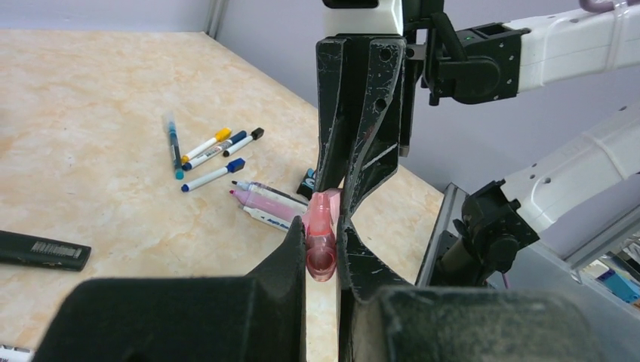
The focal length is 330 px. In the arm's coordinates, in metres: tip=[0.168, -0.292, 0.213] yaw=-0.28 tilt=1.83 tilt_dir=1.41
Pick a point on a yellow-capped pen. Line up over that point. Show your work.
Yellow-capped pen: at (223, 133)
Where the gripper would land: (325, 223)
Gap right in the image ≈ -0.099 m
Gap up in the image ≈ 0.344 m
Image right, in the arm's axes = (cos(yaw), sin(yaw)) = (cos(-0.28), sin(-0.28)) = (0.961, -0.276)
Image up, in the arm's axes = (-sin(yaw), cos(yaw)) = (0.276, 0.961)
Move = gap right × image right + gap up × image up = -0.099 × (0.961, -0.276) + 0.344 × (0.276, 0.961) = (0.000, 0.358) m
New position = tip + move = (0.168, -0.292) + (0.000, 0.358) = (0.168, 0.066) m
Length of the move = √(0.000² + 0.358²) = 0.358 m
Lined up already (within 0.02 m)? 0.358 ≥ 0.02, so no
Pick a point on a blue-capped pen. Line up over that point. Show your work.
Blue-capped pen: at (170, 120)
Where the gripper would land: (325, 223)
Gap right in the image ≈ -0.178 m
Gap up in the image ≈ 0.345 m
Image right, in the arm's axes = (cos(yaw), sin(yaw)) = (cos(-0.28), sin(-0.28)) = (0.961, -0.276)
Image up, in the arm's axes = (-sin(yaw), cos(yaw)) = (0.276, 0.961)
Move = gap right × image right + gap up × image up = -0.178 × (0.961, -0.276) + 0.345 × (0.276, 0.961) = (-0.076, 0.381) m
New position = tip + move = (0.168, -0.292) + (-0.076, 0.381) = (0.092, 0.089) m
Length of the move = √((-0.076)² + 0.381²) = 0.389 m
Lined up already (within 0.02 m)? 0.389 ≥ 0.02, so no
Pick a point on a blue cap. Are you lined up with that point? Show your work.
Blue cap: at (236, 165)
Where the gripper would land: (325, 223)
Gap right in the image ≈ -0.061 m
Gap up in the image ≈ 0.279 m
Image right, in the arm's axes = (cos(yaw), sin(yaw)) = (cos(-0.28), sin(-0.28)) = (0.961, -0.276)
Image up, in the arm's axes = (-sin(yaw), cos(yaw)) = (0.276, 0.961)
Move = gap right × image right + gap up × image up = -0.061 × (0.961, -0.276) + 0.279 × (0.276, 0.961) = (0.018, 0.285) m
New position = tip + move = (0.168, -0.292) + (0.018, 0.285) = (0.186, -0.007) m
Length of the move = √(0.018² + 0.285²) = 0.286 m
Lined up (within 0.02 m)? 0.286 ≥ 0.02, so no
